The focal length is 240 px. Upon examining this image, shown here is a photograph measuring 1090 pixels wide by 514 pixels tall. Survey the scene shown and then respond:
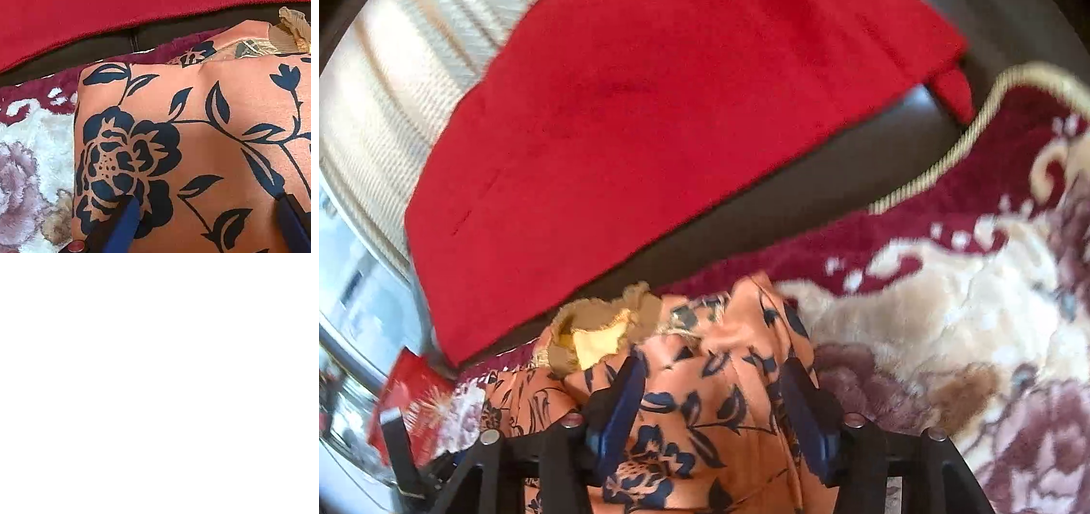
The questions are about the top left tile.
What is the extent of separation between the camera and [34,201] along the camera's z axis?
7.56 inches

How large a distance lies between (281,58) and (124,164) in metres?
0.13

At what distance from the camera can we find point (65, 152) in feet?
0.70

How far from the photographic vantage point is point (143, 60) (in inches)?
10.65

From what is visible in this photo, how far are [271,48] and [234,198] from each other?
0.13m

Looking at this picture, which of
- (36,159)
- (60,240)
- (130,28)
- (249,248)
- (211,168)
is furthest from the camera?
(130,28)

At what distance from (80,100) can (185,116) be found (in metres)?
0.08

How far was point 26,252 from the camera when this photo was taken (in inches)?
6.49

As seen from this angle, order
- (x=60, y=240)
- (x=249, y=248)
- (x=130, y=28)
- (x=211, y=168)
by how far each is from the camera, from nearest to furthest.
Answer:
(x=249, y=248) < (x=211, y=168) < (x=60, y=240) < (x=130, y=28)

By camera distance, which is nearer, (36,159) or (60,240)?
(60,240)

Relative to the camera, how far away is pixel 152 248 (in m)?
0.12

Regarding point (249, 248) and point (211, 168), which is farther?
point (211, 168)

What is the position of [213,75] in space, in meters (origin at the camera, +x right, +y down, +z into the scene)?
(0.039, -0.036, 0.159)

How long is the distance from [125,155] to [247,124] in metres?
0.08

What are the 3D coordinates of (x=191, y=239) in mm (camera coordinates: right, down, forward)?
(17, 60, 117)

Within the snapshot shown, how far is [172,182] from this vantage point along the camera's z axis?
134mm

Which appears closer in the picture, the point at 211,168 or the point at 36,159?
the point at 211,168

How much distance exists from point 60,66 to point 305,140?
32.0cm

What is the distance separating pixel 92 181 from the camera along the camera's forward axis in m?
0.14

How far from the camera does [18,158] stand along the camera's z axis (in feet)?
0.73

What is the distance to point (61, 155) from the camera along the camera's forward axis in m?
0.21

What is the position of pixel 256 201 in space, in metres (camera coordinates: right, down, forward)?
(0.053, 0.040, 0.115)
